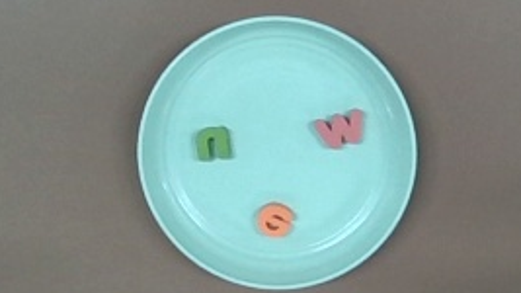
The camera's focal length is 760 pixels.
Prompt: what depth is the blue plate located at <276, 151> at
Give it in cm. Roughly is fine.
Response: 56 cm

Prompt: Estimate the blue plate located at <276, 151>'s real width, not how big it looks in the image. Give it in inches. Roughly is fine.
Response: 8 in

